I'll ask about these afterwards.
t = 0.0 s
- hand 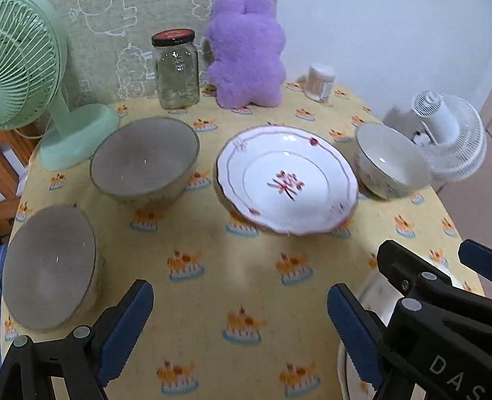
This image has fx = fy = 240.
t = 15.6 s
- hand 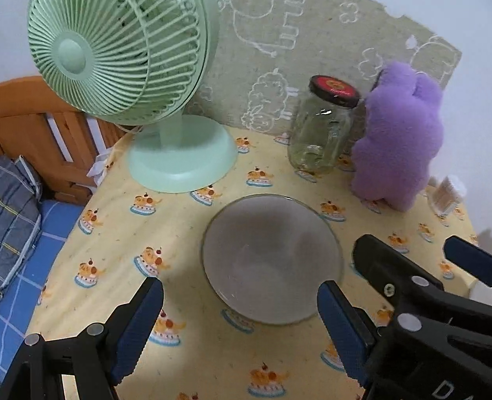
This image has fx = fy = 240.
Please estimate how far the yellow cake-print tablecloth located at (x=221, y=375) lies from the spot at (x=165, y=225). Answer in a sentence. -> In the real scene, the yellow cake-print tablecloth located at (x=221, y=375) and the spot at (x=165, y=225) are separated by 0.186 meters, point to point.
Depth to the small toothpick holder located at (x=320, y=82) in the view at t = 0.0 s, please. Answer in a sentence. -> The distance between the lens and the small toothpick holder located at (x=320, y=82) in the view at t = 0.0 s is 0.433 meters.
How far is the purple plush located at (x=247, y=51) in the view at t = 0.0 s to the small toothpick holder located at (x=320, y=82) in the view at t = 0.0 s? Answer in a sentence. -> As the crow flies, the purple plush located at (x=247, y=51) in the view at t = 0.0 s to the small toothpick holder located at (x=320, y=82) in the view at t = 0.0 s is 0.172 meters.
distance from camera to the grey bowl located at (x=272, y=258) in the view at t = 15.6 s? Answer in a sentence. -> The grey bowl located at (x=272, y=258) in the view at t = 15.6 s is at a depth of 0.245 meters.
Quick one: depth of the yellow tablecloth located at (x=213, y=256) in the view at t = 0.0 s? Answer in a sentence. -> Looking through the camera, the yellow tablecloth located at (x=213, y=256) in the view at t = 0.0 s is about 0.252 meters away.
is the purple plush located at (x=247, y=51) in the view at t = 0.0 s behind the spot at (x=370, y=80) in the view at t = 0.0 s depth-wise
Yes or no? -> no
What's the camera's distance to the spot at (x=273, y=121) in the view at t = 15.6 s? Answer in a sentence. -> The spot at (x=273, y=121) in the view at t = 15.6 s appears at a camera distance of 0.418 meters.
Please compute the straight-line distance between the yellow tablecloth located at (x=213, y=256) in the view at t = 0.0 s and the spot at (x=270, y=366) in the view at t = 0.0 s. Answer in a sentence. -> Measured point to point, the yellow tablecloth located at (x=213, y=256) in the view at t = 0.0 s and the spot at (x=270, y=366) in the view at t = 0.0 s are 0.129 meters apart.
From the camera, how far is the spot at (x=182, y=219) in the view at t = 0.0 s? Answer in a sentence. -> The spot at (x=182, y=219) in the view at t = 0.0 s lies at roughly 0.278 meters from the camera.
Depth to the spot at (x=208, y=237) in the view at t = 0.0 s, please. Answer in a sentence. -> From where the picture was taken, the spot at (x=208, y=237) in the view at t = 0.0 s is about 0.265 meters away.
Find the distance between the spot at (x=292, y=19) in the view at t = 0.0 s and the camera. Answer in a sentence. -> The photo places the spot at (x=292, y=19) in the view at t = 0.0 s at a depth of 0.392 meters.
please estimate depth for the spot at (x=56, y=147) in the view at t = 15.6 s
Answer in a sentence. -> The spot at (x=56, y=147) in the view at t = 15.6 s is at a depth of 0.536 meters.
